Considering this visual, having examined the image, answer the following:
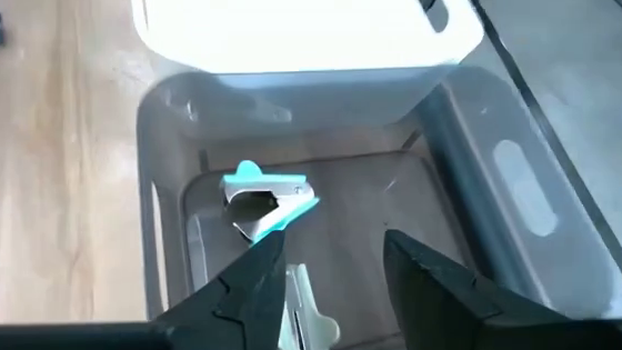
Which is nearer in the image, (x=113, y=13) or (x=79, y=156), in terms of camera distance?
(x=79, y=156)

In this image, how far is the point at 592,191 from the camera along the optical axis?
4.926ft

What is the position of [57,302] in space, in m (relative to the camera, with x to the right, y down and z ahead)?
(-0.128, 0.064, 0.175)

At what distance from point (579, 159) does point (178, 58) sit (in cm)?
186.6

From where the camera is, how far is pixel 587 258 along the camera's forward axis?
0.170 m

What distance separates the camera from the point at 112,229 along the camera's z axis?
0.196 m

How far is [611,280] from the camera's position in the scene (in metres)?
0.159

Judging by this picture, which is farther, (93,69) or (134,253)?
(93,69)

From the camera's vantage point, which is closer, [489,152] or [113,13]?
[489,152]

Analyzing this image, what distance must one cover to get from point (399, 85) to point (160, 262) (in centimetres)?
16.3

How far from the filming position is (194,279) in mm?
194

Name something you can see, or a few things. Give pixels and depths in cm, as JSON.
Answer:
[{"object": "light-blue staple remover", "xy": [290, 189], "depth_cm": 21.1}]

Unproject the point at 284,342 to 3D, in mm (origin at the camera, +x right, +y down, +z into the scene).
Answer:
(-12, 79, 165)

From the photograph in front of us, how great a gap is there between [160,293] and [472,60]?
0.202 m

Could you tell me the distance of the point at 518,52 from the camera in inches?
71.21

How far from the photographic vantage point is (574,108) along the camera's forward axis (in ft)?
5.632

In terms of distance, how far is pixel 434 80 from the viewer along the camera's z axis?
0.735ft
